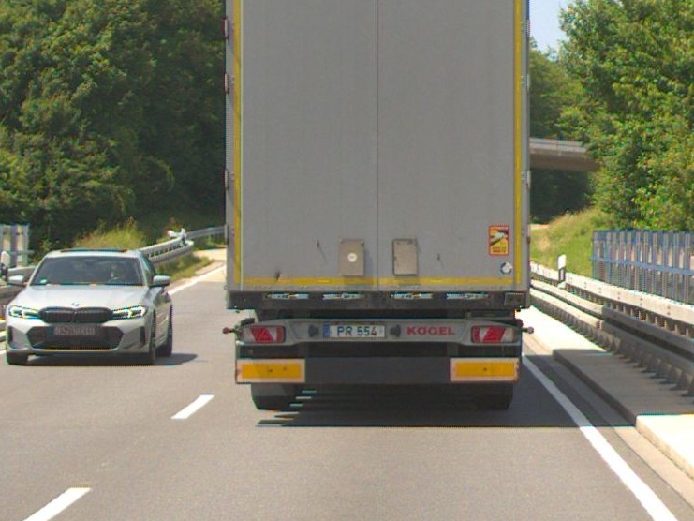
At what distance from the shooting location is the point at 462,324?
26506 millimetres

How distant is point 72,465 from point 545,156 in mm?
5922

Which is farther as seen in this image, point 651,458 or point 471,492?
point 651,458

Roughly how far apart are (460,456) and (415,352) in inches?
236

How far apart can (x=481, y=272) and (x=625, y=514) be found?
8148 mm

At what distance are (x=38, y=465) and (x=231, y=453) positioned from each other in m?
1.78

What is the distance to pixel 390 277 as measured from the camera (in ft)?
86.2

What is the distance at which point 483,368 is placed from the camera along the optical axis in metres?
26.0

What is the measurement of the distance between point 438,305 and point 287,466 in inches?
307

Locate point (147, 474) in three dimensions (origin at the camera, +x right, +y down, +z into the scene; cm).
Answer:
(-131, 140, 2118)

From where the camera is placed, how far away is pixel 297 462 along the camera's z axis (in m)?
22.3

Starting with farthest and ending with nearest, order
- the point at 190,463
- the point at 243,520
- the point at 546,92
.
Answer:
1. the point at 546,92
2. the point at 190,463
3. the point at 243,520

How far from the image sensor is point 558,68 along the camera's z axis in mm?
26200

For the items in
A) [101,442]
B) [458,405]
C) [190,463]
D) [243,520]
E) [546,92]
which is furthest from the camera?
[458,405]

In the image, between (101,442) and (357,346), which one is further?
(357,346)

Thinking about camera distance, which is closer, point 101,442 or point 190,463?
point 190,463

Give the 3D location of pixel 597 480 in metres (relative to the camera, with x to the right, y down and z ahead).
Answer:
(1.61, 1.41, 20.65)

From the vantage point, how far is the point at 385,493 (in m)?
19.7

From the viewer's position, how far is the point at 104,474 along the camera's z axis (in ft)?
69.2

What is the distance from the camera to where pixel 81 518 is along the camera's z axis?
18.0 metres

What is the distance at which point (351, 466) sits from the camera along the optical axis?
22.0 m

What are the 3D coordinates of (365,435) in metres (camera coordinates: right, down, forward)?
(0.15, 1.40, 25.93)

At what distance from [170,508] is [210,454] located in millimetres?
4384
